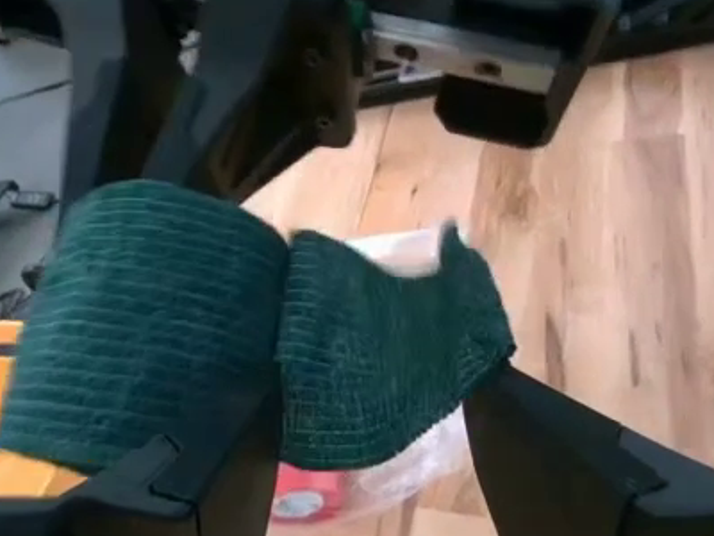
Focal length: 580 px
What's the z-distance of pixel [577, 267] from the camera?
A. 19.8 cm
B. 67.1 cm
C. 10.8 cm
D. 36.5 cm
D.

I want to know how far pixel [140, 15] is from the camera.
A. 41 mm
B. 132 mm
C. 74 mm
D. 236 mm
B.

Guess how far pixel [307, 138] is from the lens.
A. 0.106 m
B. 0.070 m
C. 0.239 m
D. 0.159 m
D.

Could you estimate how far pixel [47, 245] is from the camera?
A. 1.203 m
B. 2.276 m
B.

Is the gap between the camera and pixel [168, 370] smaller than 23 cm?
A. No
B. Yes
B.

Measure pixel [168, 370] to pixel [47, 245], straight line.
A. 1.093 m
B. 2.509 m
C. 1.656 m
B.

